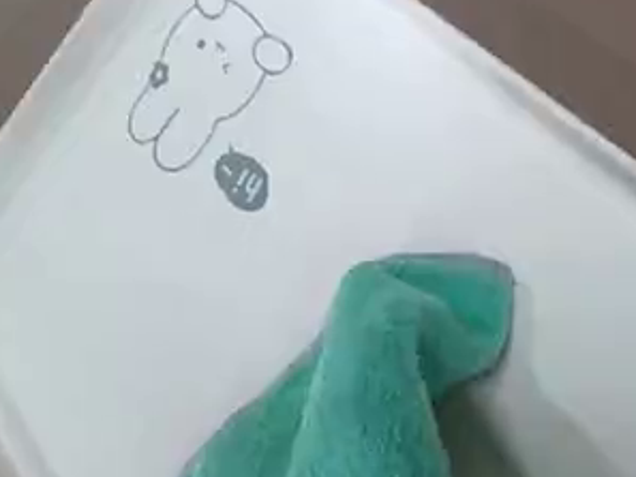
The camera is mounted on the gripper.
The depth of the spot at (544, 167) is 22.1 cm.
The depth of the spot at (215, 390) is 26.7 cm.
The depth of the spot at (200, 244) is 28.8 cm.
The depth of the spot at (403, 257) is 21.9 cm.
